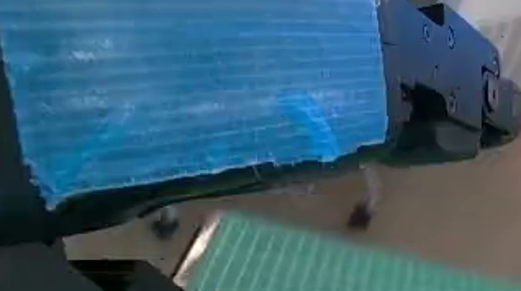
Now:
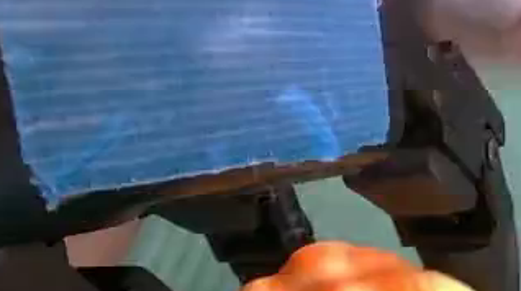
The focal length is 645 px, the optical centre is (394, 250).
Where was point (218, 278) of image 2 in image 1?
out of view
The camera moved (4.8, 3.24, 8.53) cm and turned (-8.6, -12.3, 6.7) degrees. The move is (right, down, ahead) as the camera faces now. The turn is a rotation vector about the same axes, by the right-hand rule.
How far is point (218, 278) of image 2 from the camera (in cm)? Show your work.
Match in image 1: out of view, so can't triangulate
Depth ~ 25.8 cm
